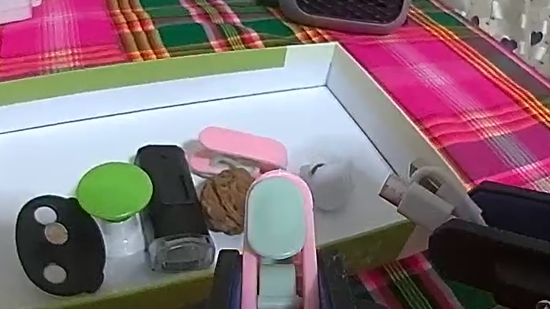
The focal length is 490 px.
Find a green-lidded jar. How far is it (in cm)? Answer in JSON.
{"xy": [114, 192], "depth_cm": 19.9}
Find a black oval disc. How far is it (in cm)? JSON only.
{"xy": [59, 245], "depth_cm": 18.3}
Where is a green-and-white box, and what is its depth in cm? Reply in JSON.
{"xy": [152, 90], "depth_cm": 28.2}
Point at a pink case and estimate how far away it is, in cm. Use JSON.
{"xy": [243, 149], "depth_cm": 24.3}
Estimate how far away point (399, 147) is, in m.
0.272
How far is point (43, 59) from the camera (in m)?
0.328
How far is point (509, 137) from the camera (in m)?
0.328
